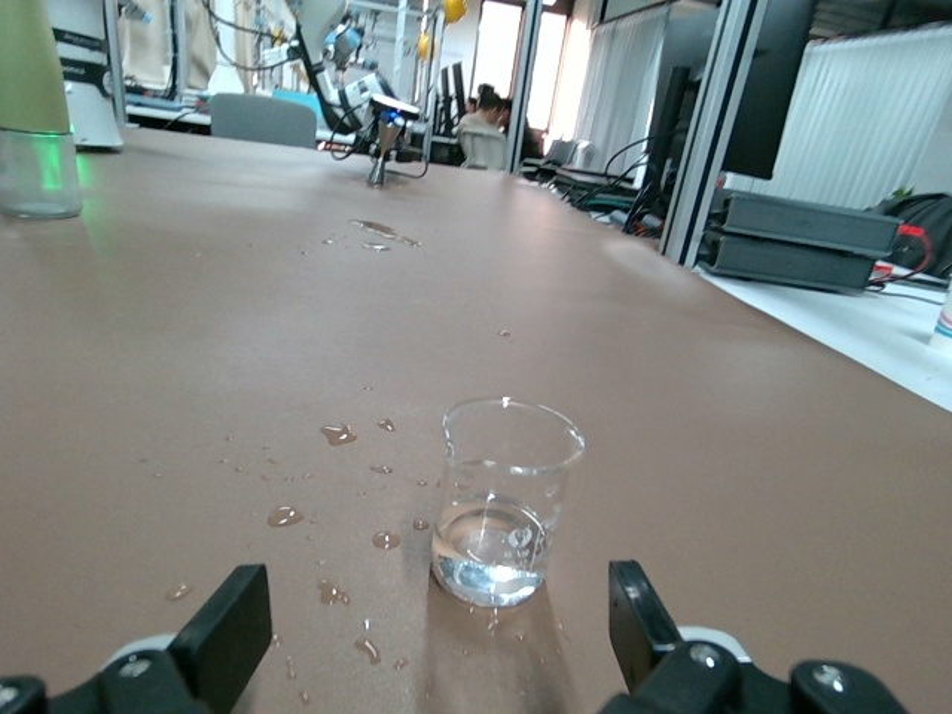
Which side of the cup at (513, 449) needs a block so the tall yellow-green bottle at (37, 149) can't slide sideways into it, right or left, from the camera's view?
left
Seen from the camera, is the motion right or left when the hand shifts sideways from where the tall yellow-green bottle at (37, 149) is to where the cup at (513, 449) is?
right
